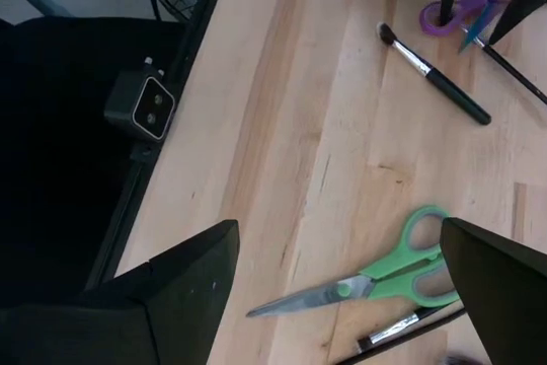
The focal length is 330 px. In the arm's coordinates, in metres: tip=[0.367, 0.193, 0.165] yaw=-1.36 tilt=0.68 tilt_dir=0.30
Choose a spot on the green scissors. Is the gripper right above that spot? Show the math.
Green scissors: at (367, 285)
Going straight down, the gripper lands at: (345, 266)
Offset right in the image ≈ 0.016 m
Offset up in the image ≈ -0.015 m
Image right, in the arm's axes = (cos(yaw), sin(yaw)) = (cos(-1.36), sin(-1.36)) = (0.209, -0.978)
Image up, in the arm's axes = (-sin(yaw), cos(yaw)) = (0.978, 0.209)
Move = offset right * image right + offset up * image up = 0.016 * (0.209, -0.978) + (-0.015) * (0.978, 0.209) = (-0.011, -0.019) m
Goal = tip + move = (0.367, 0.193) + (-0.011, -0.019) = (0.356, 0.174) m
Length of the move = sqrt((-0.011)^2 + (-0.019)^2) = 0.022 m
Lined up (within 0.02 m)? 0.022 >= 0.02, so no
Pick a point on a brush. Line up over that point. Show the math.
Brush: at (444, 84)
Going straight down, the gripper lands at: (345, 266)
Offset right in the image ≈ 0.094 m
Offset up in the image ≈ 0.163 m
Image right, in the arm's axes = (cos(yaw), sin(yaw)) = (cos(-1.36), sin(-1.36)) = (0.209, -0.978)
Image up, in the arm's axes = (-sin(yaw), cos(yaw)) = (0.978, 0.209)
Move = offset right * image right + offset up * image up = 0.094 * (0.209, -0.978) + 0.163 * (0.978, 0.209) = (0.179, -0.058) m
Goal = tip + move = (0.367, 0.193) + (0.179, -0.058) = (0.546, 0.135) m
Length of the move = sqrt(0.179^2 + (-0.058)^2) = 0.188 m
Lined up before the move (within 0.02 m)? 0.188 >= 0.02, so no
